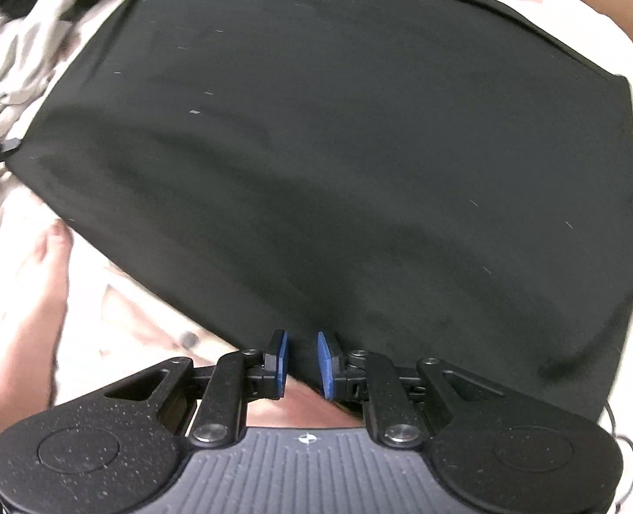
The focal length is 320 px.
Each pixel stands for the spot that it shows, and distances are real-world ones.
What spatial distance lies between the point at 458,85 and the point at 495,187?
83mm

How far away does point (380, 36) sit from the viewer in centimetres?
21.0

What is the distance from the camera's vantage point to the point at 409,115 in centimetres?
19.9

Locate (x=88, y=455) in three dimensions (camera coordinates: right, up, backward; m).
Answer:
(-0.041, -0.036, -0.040)

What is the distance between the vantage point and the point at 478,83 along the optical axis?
0.199 metres

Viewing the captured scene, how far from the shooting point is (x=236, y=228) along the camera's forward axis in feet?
0.619

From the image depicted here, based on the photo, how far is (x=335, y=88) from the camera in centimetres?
20.2

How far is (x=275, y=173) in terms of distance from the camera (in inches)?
7.50

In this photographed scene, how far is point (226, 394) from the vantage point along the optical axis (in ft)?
0.231

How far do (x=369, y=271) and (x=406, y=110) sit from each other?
0.113m

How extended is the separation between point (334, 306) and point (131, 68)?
287 millimetres

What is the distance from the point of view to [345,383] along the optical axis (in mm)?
93

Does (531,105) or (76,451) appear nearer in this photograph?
(76,451)

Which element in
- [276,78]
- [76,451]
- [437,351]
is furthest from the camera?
[276,78]

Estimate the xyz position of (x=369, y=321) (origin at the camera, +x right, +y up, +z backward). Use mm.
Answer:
(30, -36, -177)

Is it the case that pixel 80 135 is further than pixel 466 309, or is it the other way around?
pixel 80 135

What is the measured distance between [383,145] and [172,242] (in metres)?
0.149

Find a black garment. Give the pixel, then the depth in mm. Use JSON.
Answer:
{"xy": [335, 160], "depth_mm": 191}
